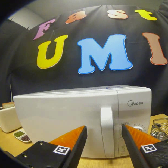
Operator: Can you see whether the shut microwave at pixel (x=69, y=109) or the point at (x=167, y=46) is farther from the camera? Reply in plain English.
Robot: Depth comparison of the shut microwave at pixel (x=69, y=109) and the point at (x=167, y=46): the farther is the point at (x=167, y=46).
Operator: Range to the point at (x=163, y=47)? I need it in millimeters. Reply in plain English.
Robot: From the lens, the point at (x=163, y=47) is about 379 mm away.
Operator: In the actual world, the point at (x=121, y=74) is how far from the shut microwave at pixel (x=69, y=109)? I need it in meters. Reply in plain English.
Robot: The distance of the point at (x=121, y=74) from the shut microwave at pixel (x=69, y=109) is about 0.407 m.
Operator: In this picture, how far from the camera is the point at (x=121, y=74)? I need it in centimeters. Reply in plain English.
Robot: The camera is separated from the point at (x=121, y=74) by 46.8 cm.
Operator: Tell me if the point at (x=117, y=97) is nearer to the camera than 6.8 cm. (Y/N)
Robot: N
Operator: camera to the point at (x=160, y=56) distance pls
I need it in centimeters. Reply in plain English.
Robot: Measured from the camera, the point at (x=160, y=56) is 38.7 cm away.
